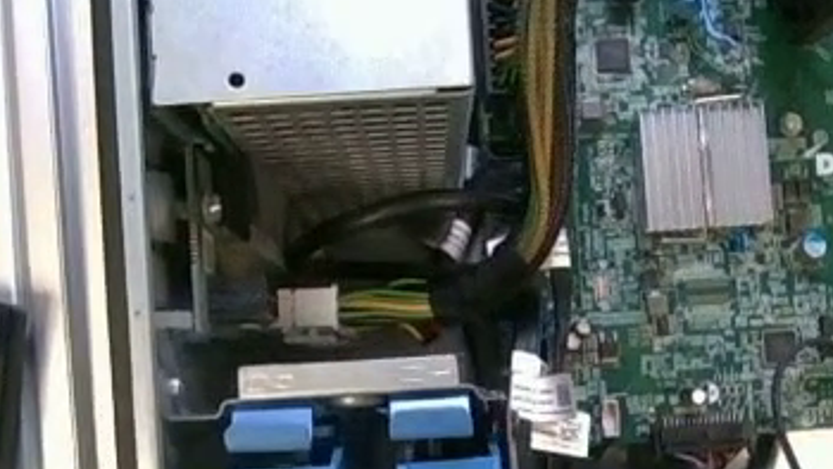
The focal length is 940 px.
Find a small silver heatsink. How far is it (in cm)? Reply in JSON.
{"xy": [708, 177], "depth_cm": 32.3}
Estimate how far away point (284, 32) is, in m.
0.18
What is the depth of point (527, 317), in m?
0.28
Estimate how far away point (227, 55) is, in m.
0.18
